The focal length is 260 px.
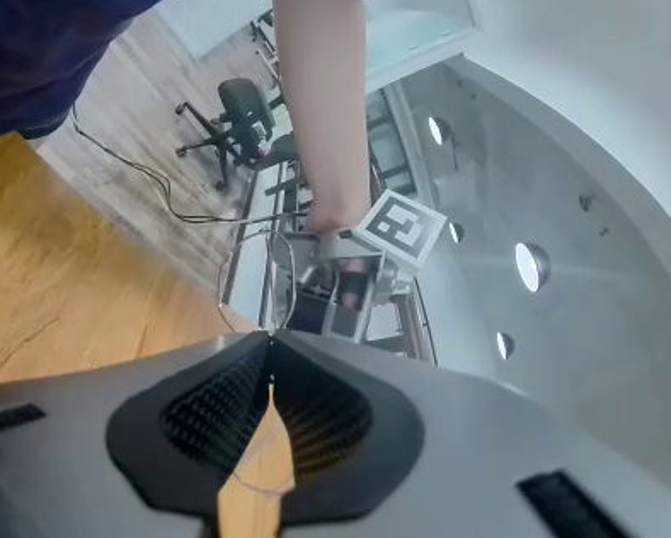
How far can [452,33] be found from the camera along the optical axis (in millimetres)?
1619

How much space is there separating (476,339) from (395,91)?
208.59 inches

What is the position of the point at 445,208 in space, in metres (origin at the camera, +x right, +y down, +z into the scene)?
(2.507, -1.267, 5.710)

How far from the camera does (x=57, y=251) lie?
0.170 meters

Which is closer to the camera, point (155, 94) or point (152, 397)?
point (152, 397)

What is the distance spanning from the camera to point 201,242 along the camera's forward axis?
142.2 centimetres

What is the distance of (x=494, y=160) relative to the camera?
178.06 inches

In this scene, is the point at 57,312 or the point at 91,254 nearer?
the point at 57,312

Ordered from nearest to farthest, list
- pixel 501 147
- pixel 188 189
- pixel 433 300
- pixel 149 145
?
pixel 149 145 → pixel 188 189 → pixel 501 147 → pixel 433 300

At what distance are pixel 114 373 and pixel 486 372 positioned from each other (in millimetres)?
6380

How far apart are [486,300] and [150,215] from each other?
20.754 ft

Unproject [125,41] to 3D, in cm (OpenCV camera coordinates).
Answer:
(-134.0, -146.9, 89.7)

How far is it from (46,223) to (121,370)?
25.3 centimetres

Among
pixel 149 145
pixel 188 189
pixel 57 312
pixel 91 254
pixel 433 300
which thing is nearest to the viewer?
pixel 57 312

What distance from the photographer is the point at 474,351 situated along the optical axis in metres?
5.463

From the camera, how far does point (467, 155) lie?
483.8 cm

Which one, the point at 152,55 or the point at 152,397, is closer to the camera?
the point at 152,397

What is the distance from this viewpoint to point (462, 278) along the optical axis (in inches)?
240.34

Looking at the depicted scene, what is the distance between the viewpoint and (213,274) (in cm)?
147.9

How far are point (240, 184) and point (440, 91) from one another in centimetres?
443.4

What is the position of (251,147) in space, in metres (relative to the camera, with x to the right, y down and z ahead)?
(-0.493, -0.730, 1.373)

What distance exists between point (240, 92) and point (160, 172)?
27.24 inches

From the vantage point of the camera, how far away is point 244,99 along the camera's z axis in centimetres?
121.4
